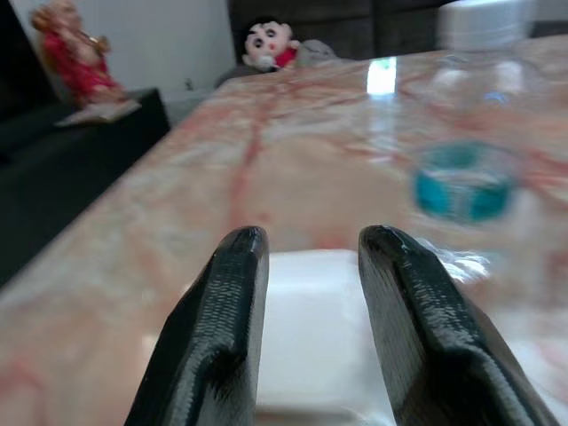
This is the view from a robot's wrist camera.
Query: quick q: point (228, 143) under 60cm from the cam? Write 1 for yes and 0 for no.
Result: 1
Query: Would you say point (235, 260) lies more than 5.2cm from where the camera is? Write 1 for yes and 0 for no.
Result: 1
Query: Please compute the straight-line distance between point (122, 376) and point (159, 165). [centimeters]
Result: 29.3cm
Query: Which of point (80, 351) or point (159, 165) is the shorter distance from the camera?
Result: Point (80, 351)
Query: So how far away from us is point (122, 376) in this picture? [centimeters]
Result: 18.9cm
